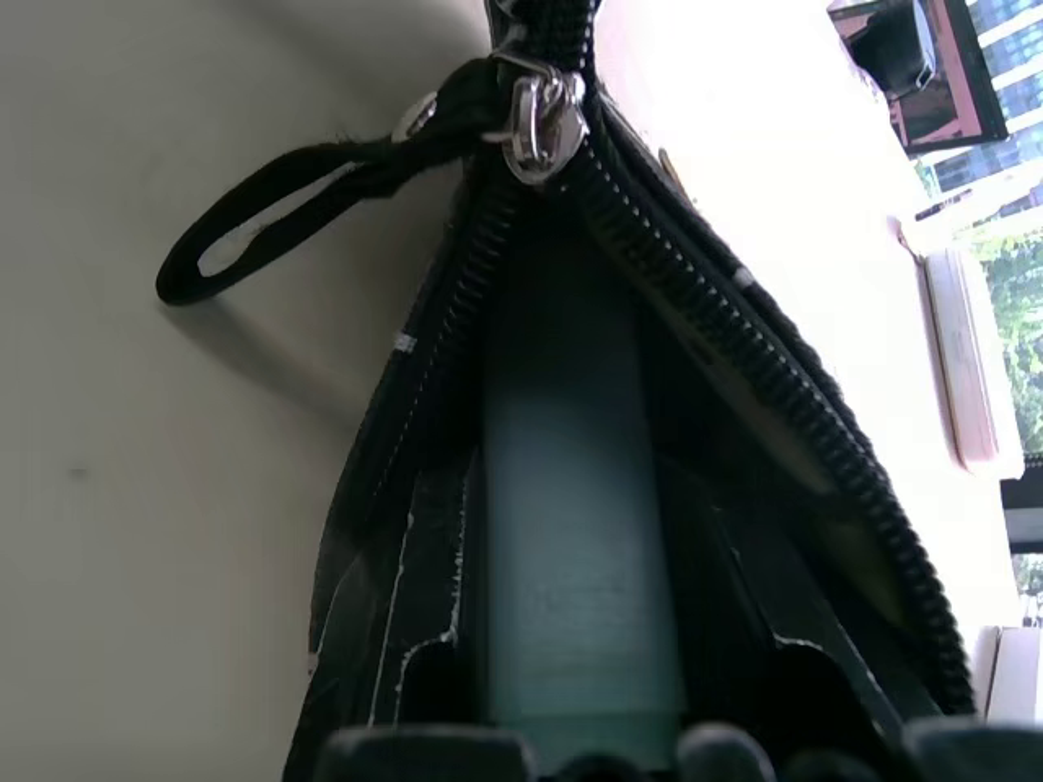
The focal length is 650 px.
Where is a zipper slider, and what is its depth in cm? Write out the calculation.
Pixel: (545, 134)
Endpoints: (529, 184), (543, 63)
Size in the image = sqrt((543 - 529)^2 + (184 - 63)^2) = 122 px
Real size: about 1.3 cm
Distance = focal length * real size / size in the image = 650 * 1.3 / 122 = 6.9 cm
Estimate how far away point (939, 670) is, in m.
0.07
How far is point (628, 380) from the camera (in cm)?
7.9
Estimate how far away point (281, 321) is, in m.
0.11
